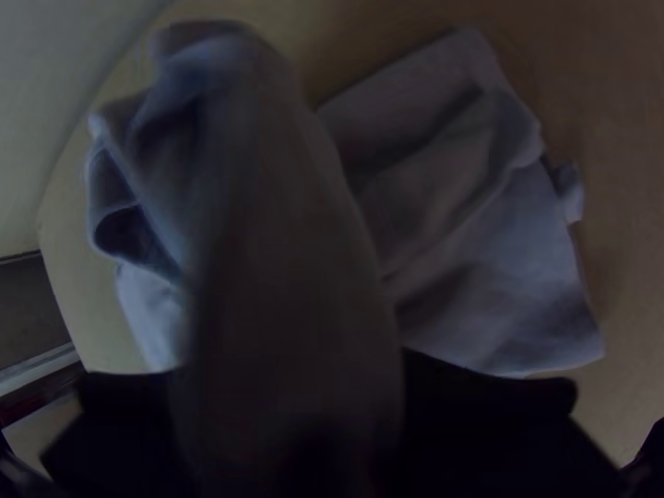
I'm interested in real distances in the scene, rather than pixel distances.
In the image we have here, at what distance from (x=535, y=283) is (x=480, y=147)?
0.236 feet

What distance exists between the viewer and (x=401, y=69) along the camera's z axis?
160 millimetres

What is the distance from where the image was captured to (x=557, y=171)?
138 mm

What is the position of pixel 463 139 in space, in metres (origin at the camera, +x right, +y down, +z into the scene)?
(0.060, -0.050, 0.131)

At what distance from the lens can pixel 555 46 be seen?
0.13m

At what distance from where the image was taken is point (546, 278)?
5.27 inches

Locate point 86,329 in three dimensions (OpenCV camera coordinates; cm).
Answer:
(-34.0, 11.1, 33.4)

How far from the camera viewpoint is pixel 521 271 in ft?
0.45

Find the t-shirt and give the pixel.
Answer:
(274,231)

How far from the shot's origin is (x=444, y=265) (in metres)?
0.14

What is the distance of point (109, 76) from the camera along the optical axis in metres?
0.25

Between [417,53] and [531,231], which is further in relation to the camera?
[417,53]

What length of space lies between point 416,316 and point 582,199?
0.401 feet

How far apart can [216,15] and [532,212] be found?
272 millimetres

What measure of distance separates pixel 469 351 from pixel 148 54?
35.5 centimetres

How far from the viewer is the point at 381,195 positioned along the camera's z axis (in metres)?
0.14

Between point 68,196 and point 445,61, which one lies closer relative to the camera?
point 445,61
